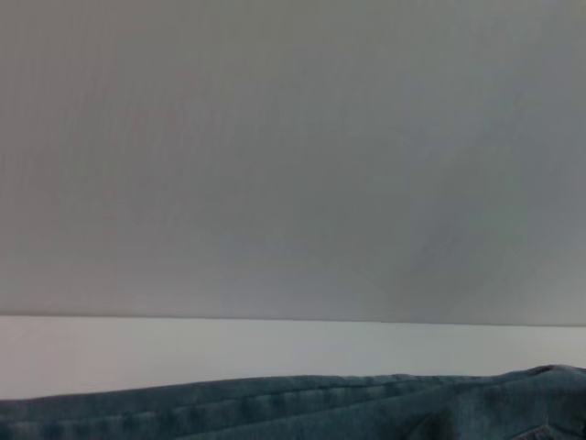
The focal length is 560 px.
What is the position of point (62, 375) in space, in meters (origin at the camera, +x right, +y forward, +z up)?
(-0.114, 0.286, -0.078)

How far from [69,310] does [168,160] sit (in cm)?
10.9

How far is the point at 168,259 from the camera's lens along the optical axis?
335 millimetres

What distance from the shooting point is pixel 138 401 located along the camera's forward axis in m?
0.284

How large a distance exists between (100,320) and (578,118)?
0.354 metres

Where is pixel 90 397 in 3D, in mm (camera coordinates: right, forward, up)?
(-97, 278, -87)

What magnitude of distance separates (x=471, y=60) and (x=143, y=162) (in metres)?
0.203

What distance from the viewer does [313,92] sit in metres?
0.310

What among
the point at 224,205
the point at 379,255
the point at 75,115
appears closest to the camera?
the point at 75,115

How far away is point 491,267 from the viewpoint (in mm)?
467

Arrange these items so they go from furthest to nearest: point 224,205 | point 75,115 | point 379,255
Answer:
point 379,255
point 224,205
point 75,115

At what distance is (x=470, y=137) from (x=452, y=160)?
1.9 centimetres

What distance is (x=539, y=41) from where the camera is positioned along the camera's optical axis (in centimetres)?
35.1

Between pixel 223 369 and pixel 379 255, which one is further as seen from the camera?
pixel 379 255

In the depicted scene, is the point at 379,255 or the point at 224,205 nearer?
the point at 224,205

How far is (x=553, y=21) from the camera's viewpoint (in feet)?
1.133

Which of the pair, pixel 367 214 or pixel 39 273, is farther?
pixel 367 214

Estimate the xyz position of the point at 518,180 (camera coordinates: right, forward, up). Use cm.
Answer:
(17.2, 41.8, 3.1)

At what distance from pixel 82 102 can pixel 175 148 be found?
5.2cm

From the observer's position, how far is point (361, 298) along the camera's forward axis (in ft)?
1.394

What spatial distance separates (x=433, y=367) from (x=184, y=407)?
0.208 meters

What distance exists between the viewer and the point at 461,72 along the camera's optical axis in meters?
0.342

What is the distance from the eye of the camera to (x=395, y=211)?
15.21 inches
